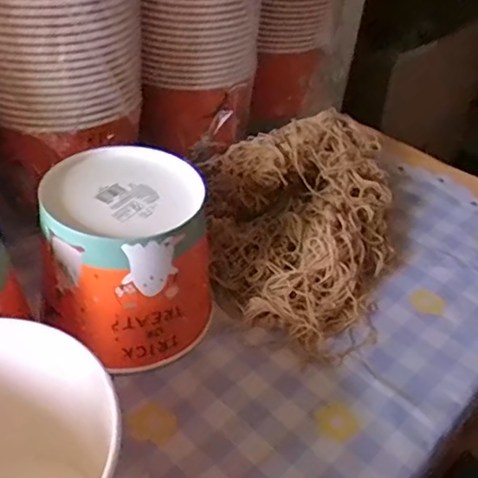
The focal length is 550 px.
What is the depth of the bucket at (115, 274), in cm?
48.6
